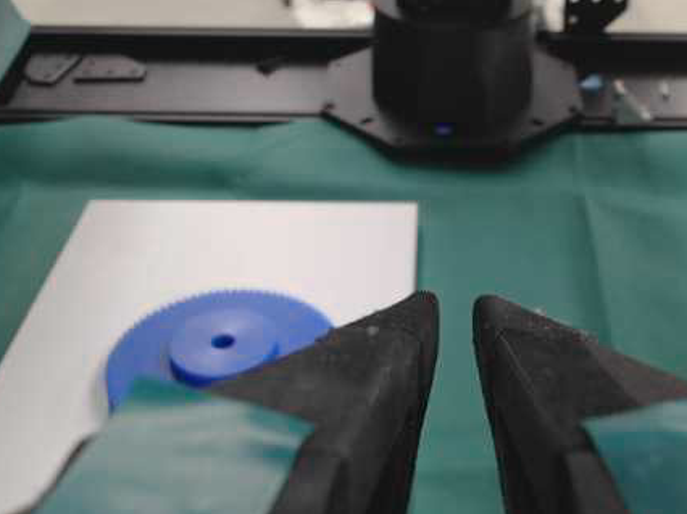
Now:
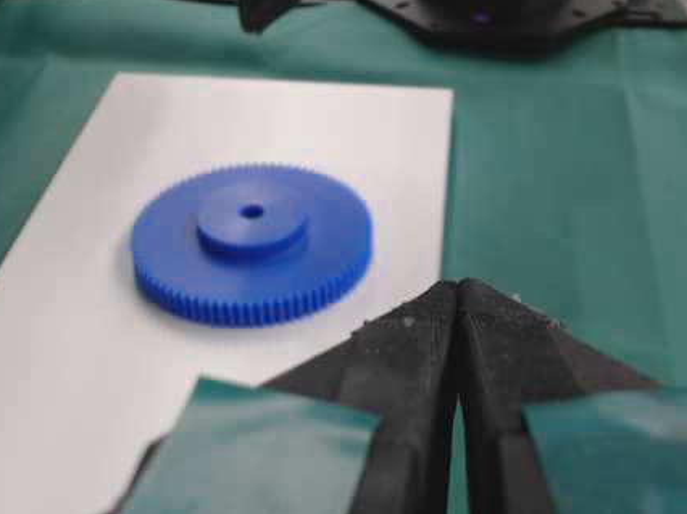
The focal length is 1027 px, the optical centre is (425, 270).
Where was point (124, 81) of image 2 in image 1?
[98, 208]
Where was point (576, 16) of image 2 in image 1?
[534, 125]
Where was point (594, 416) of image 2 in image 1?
on the gripper
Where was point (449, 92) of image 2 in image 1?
[414, 207]
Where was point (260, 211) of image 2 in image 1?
[231, 341]
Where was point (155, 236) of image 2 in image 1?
[130, 368]
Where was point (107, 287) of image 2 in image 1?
[83, 422]
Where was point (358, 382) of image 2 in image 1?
on the gripper
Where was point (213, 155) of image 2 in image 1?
[186, 280]
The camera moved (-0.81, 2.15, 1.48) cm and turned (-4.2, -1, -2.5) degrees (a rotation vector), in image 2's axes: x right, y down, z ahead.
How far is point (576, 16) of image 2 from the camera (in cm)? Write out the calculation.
Match in image 1: (534, 125)
Lens distortion: small
With the camera's turn undone = (534, 125) rotated by (4.2, 1, 2.5) degrees = (562, 52)
Parallax in y = 52 - 16 = 36 px
Pixels from centre = 52 - 270 = -218 px
Depth = (focal length * move down - pixels from centre * move ahead) / parallax = (1027 * 2.15 - (-218) * 1.48) / 36 = (2208.05 - (-322.64)) / 36 = 2530.69 / 36 = 70.3 cm
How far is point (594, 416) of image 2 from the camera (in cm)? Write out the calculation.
Match in image 1: it moves with the camera, so can't triangulate
Depth by eye: about 9.1 cm
